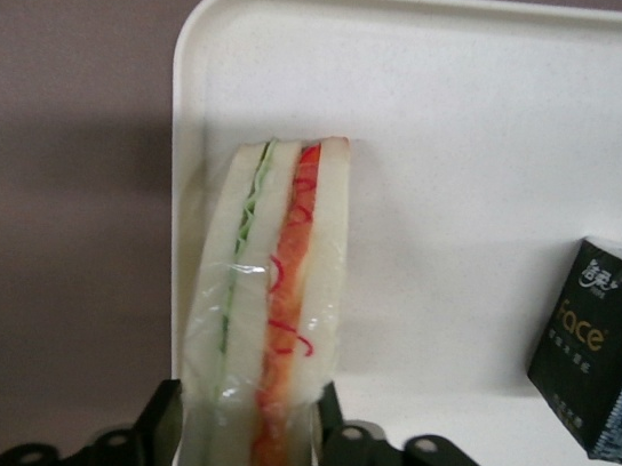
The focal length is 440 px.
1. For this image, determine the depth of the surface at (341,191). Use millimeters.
Roughly 155 mm from the viewpoint.
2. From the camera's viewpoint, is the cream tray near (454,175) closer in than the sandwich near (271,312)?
Nope
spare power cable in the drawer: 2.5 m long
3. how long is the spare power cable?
The spare power cable is 2.5 m long.
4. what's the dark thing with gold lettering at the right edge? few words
A small dark printed packet
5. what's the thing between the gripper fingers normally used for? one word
Eating
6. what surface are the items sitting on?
They're on a cream tray that rests on a plain brownish surface.
